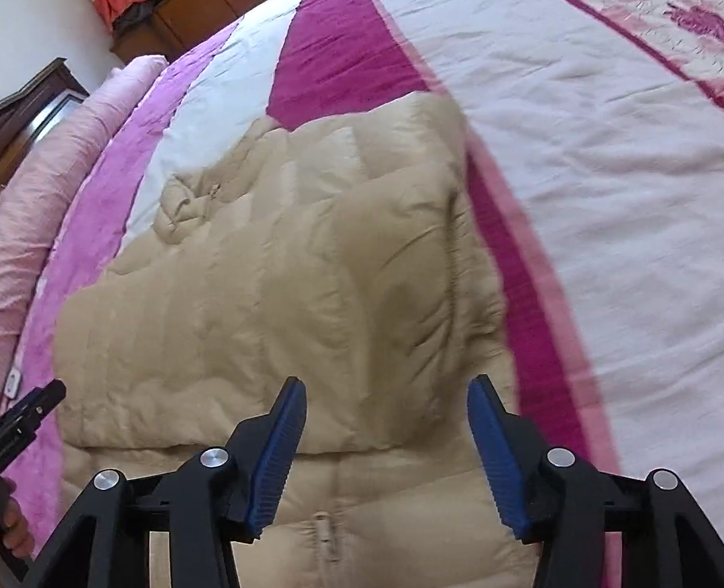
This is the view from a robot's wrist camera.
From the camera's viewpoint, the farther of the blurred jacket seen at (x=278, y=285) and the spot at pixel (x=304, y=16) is the spot at pixel (x=304, y=16).
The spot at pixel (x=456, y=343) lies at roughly 15.7 cm from the camera.
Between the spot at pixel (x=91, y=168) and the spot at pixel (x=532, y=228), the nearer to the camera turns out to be the spot at pixel (x=532, y=228).
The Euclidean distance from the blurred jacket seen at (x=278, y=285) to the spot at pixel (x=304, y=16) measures 76.6 cm.
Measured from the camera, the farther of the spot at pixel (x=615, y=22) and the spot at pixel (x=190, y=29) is the spot at pixel (x=190, y=29).
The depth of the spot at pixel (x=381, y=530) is 14.0 cm.
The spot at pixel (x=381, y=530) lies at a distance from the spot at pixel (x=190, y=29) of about 244.2 cm.
